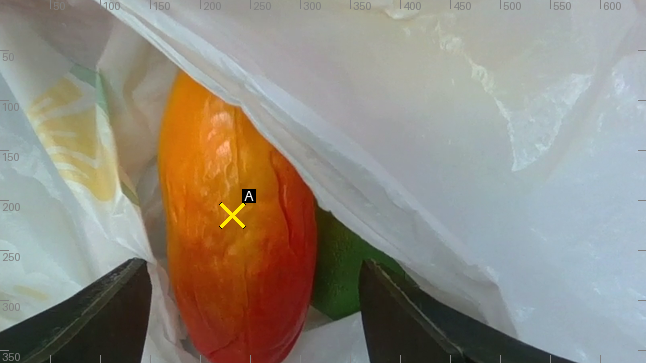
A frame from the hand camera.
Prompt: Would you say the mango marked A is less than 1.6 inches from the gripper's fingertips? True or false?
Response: true

